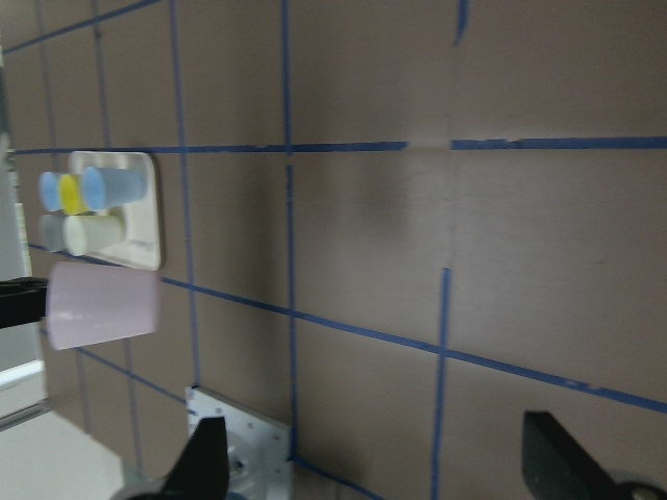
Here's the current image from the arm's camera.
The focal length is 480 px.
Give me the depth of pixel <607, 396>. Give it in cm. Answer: Depth: 47.1 centimeters.
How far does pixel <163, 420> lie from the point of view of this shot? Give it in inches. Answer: Roughly 39.7 inches from the viewpoint.
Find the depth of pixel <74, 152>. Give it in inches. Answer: It's roughly 40.0 inches from the lens.
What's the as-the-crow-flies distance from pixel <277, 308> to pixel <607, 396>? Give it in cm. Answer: Around 44.3 centimeters.
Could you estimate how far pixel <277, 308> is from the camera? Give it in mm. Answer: Maybe 735 millimeters.
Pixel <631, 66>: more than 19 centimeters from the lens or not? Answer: Yep.
